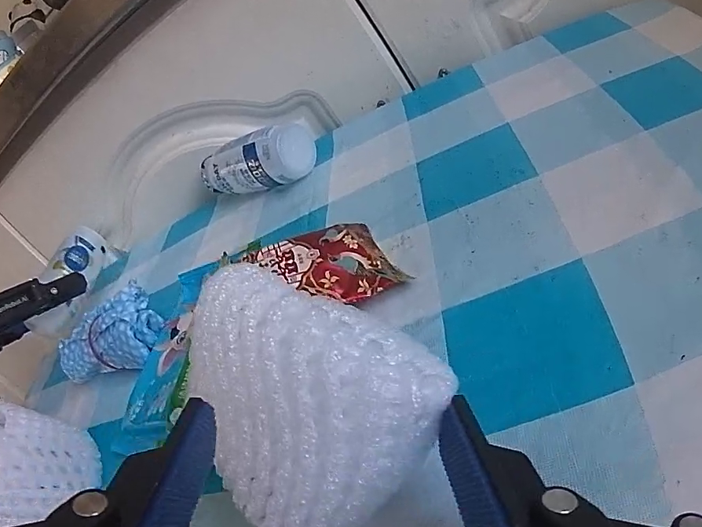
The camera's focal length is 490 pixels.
Question: the spot where the red wrapper located at (339, 260) is: what camera-relative move (left/right, up/down, forward/back) gets the bottle located at (279, 154) there?
Answer: 38 millimetres right, then 74 millimetres down, then 97 millimetres back

Question: Does the bottle span more than 98 millimetres in width?
Answer: No

